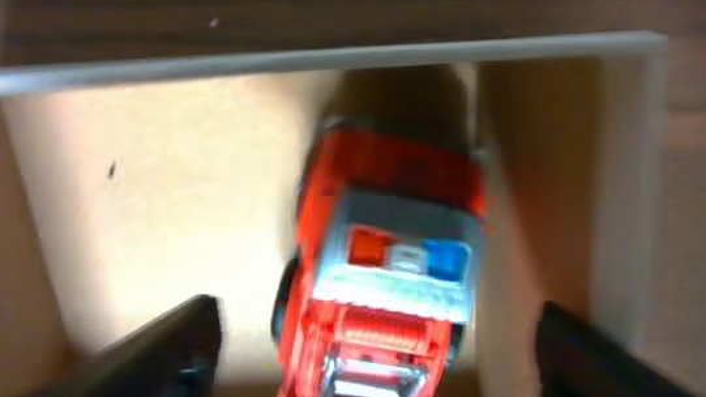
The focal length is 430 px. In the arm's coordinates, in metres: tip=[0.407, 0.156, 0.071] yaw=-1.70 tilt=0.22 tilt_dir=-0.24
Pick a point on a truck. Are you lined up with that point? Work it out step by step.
Truck: at (396, 252)
Spot straight below the gripper: (370, 312)
Offset right in the picture ≈ 0.006 m
Offset up in the picture ≈ 0.015 m
Picture right, in the arm's axes = (cos(yaw), sin(yaw)) = (cos(-1.70), sin(-1.70)) = (-0.129, -0.992)
Picture up, in the arm's axes = (-sin(yaw), cos(yaw)) = (0.992, -0.129)
Move = offset right × picture right + offset up × picture up = 0.006 × (-0.129, -0.992) + 0.015 × (0.992, -0.129) = (0.014, -0.008) m
New position = tip + move = (0.407, 0.156) + (0.014, -0.008) = (0.421, 0.148) m
Distance to move = √(0.014² + (-0.008)²) = 0.016 m
Lined up (within 0.02 m)? 0.016 < 0.02, so yes
